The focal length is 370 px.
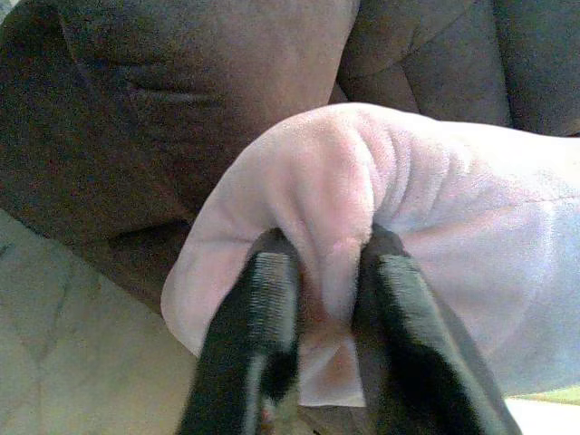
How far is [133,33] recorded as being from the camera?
0.679 feet

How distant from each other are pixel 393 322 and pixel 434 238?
4.6 cm

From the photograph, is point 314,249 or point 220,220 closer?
point 314,249

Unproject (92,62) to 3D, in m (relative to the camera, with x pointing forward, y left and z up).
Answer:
(0.219, 0.120, 0.091)

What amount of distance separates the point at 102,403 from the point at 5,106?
57.0 centimetres

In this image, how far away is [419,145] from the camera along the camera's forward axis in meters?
0.096

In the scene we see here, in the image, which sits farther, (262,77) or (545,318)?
(262,77)

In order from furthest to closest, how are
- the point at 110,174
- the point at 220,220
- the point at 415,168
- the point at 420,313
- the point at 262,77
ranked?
the point at 110,174, the point at 262,77, the point at 220,220, the point at 415,168, the point at 420,313

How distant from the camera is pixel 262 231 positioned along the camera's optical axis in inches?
3.78

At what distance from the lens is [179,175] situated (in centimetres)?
27.2

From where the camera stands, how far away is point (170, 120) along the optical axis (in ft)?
0.790

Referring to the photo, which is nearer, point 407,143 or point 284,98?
point 407,143

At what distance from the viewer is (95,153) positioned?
31.4 centimetres

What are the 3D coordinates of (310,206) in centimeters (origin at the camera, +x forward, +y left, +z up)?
(8.3, -0.4, 0.2)

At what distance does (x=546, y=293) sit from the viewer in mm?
102

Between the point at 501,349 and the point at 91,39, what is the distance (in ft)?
0.797

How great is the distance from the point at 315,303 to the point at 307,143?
38 mm

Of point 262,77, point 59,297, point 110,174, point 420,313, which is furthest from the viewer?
point 59,297

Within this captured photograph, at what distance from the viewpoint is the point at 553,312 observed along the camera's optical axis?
0.338 feet

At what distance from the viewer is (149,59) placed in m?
0.215

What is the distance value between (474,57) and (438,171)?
744 millimetres

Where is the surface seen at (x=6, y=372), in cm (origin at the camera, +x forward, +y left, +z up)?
(57.1, 44.7, -24.8)
